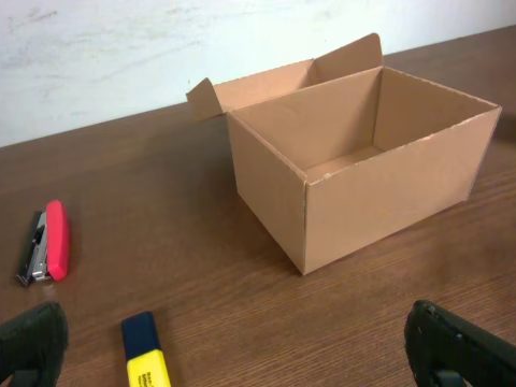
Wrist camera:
If you faced the camera, which of your ears, left or right, would be farther from the red stapler? Left.
Suppose a robot drags the red stapler a little to the left. Relative to the image, is that toward the centre or away from the centre? Away from the centre.
